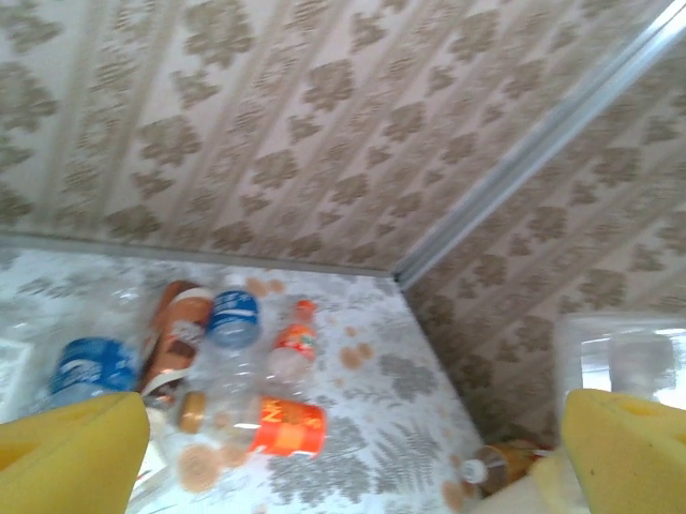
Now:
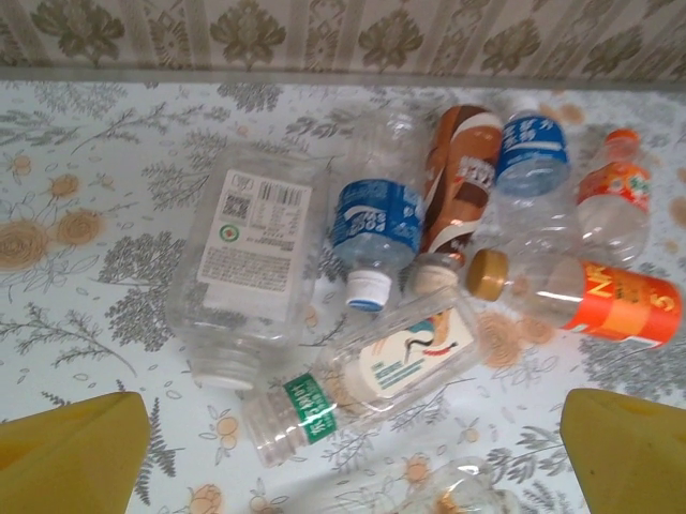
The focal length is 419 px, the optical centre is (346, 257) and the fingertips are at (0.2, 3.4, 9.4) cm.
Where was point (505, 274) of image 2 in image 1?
[203, 411]
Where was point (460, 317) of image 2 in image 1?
[157, 449]
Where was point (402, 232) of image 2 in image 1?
[114, 381]
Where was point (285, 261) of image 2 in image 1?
out of view
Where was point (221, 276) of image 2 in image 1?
out of view
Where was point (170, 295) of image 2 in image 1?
out of view
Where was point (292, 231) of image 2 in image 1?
[4, 384]
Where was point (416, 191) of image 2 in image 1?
[135, 346]
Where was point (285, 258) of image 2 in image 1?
out of view
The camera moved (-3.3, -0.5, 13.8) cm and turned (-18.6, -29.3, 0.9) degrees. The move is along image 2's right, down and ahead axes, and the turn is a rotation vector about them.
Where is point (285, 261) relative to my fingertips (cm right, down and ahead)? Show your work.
Same point in image 1: out of view, so can't triangulate
Depth by eye ≈ 27.4 cm
Right of the camera = (x - centre x) × depth / focal length = (285 - 346) × 27.4 / 419 = -4.0 cm
Down from the camera = (y - centre y) × depth / focal length = (261 - 257) × 27.4 / 419 = 0.3 cm
Offset = (right, down, depth) - fingertips = (-4.0, 0.3, 27.4) - (0.2, 3.4, 9.4) = (-4.2, -3.1, 18.0) cm
Between the fingers? no
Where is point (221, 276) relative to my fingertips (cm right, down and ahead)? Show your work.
Same point in image 1: out of view, so can't triangulate
Depth by eye ≈ 26.2 cm
Right of the camera = (x - centre x) × depth / focal length = (221 - 346) × 26.2 / 419 = -7.8 cm
Down from the camera = (y - centre y) × depth / focal length = (276 - 257) × 26.2 / 419 = 1.2 cm
Offset = (right, down, depth) - fingertips = (-7.8, 1.2, 26.2) - (0.2, 3.4, 9.4) = (-8.0, -2.2, 16.8) cm
Between the fingers? no
